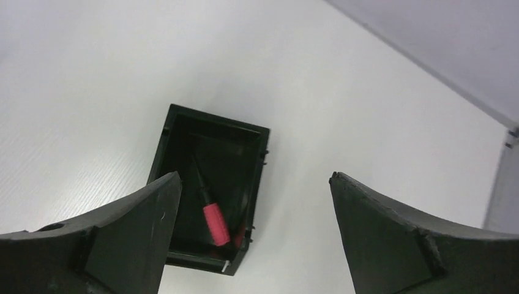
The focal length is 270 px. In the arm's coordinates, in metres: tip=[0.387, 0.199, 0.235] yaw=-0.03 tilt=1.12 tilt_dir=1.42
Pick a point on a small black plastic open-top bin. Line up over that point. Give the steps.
Small black plastic open-top bin: at (226, 142)
Where the gripper would land: (219, 194)
Gap right in the image ≈ 0.007 m
Gap up in the image ≈ 0.072 m
Image right, in the arm's axes = (cos(yaw), sin(yaw)) = (cos(-0.03), sin(-0.03)) = (1.000, -0.030)
Image up, in the arm's axes = (-sin(yaw), cos(yaw)) = (0.030, 1.000)
Move = gap right × image right + gap up × image up = 0.007 × (1.000, -0.030) + 0.072 × (0.030, 1.000) = (0.009, 0.072) m
Target = tip + move = (0.387, 0.199) + (0.009, 0.072) = (0.396, 0.271) m
Length of the move = √(0.009² + 0.072²) = 0.073 m
Already lined up (within 0.02 m)? 0.073 ≥ 0.02, so no
